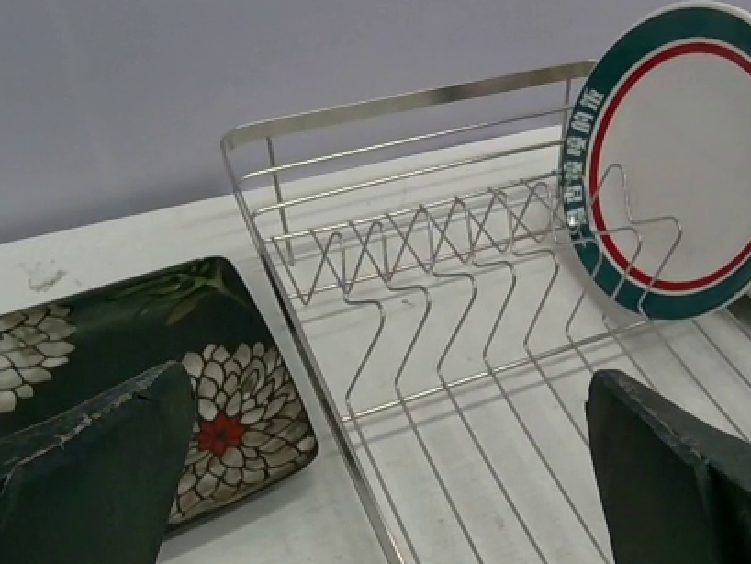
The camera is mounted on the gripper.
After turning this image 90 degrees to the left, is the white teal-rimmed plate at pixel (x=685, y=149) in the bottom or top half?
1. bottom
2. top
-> 2
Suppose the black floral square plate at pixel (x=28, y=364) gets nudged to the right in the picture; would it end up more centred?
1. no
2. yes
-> 2
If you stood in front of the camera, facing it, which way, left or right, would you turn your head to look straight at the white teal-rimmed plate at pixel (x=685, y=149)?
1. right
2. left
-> 2
